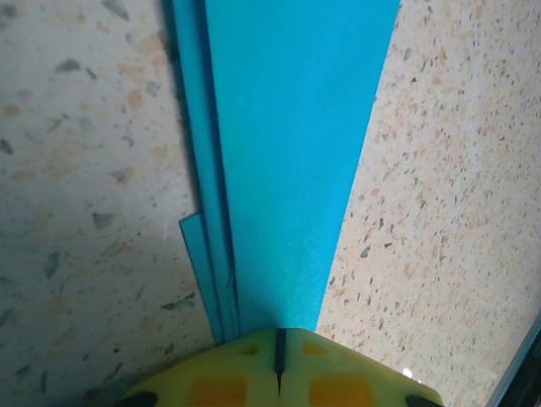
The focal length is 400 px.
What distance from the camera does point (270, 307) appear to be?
87 mm

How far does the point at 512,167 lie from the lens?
0.604ft

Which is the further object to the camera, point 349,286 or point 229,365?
point 349,286

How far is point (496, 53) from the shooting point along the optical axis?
139 millimetres

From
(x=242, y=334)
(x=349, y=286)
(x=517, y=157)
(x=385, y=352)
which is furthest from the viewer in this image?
(x=517, y=157)

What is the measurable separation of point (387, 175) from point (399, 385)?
0.060m

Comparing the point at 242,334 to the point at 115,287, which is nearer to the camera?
the point at 115,287

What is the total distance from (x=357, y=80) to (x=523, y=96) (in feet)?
0.410

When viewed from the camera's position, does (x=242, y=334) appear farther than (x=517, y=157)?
No

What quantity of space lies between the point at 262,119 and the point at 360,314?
0.248ft

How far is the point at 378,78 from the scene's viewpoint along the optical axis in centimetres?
9.3

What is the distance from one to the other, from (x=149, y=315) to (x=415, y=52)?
0.299 ft

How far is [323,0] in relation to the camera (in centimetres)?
7.3

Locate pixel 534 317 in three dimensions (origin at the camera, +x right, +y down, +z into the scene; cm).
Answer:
(22.6, 9.7, 33.1)

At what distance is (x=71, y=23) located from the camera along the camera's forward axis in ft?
0.163

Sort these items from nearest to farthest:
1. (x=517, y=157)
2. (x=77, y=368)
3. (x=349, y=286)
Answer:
(x=77, y=368)
(x=349, y=286)
(x=517, y=157)

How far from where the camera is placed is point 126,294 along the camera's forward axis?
6.5cm

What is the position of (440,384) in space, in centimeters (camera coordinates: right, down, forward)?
(8.6, 9.1, 19.6)

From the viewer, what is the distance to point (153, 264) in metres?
0.067

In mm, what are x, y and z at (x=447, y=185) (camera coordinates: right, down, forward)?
(63, -6, 140)

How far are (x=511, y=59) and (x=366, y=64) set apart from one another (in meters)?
0.098

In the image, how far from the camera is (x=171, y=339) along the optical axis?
0.073 m

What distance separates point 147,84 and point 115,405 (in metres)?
0.049
